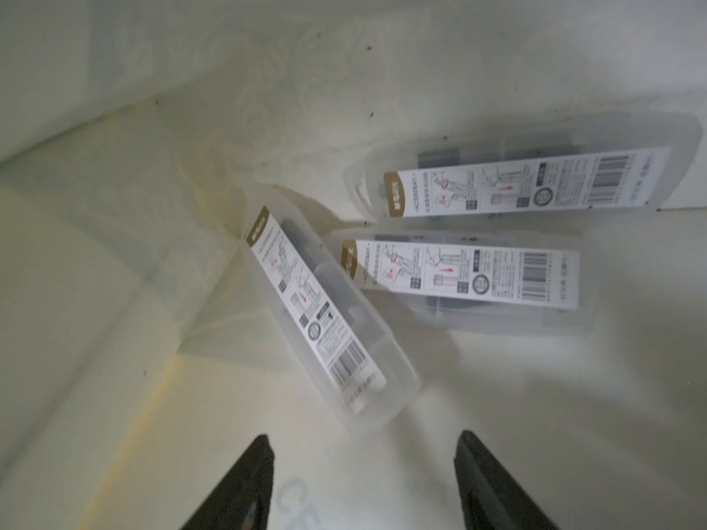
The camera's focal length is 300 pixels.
Question: depth from camera for point column 233, row 472
Report lengths in millimeters. Just the number.
Answer: 75

Question: How far away from the viewer does point column 432, row 262 sit in millimeters? Just the number.
Answer: 153

Question: Which object lies further away from the lens, point column 646, row 101 or point column 516, row 491?
Answer: point column 646, row 101

Question: So how far away from us is point column 424, row 257 in this picture in millimeters? Just the number.
Answer: 155

